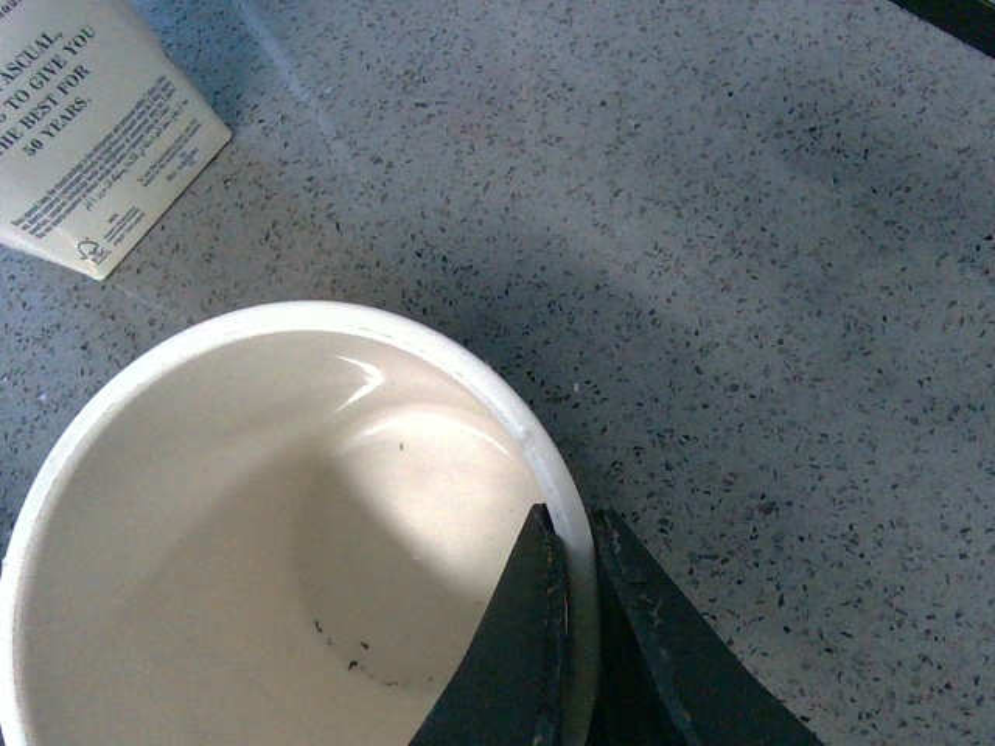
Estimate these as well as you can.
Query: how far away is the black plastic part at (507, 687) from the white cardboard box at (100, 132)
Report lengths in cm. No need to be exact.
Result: 20 centimeters
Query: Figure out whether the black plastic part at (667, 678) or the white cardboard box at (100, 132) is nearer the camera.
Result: the black plastic part
